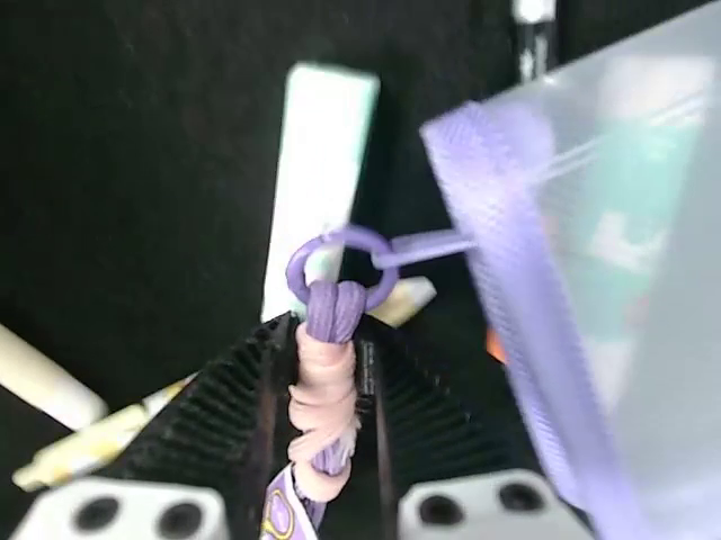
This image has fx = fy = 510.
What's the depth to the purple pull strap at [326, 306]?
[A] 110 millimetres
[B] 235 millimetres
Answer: [A] 110 millimetres
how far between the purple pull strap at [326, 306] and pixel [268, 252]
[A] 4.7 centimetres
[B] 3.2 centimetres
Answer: [B] 3.2 centimetres
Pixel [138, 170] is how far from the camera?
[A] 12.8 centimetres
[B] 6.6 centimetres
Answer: [A] 12.8 centimetres
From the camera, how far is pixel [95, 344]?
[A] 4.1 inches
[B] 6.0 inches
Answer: [B] 6.0 inches
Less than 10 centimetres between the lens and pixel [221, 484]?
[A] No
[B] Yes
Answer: [B] Yes
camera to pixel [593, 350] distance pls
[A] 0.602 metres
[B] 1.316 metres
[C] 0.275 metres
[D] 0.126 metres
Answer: [D] 0.126 metres
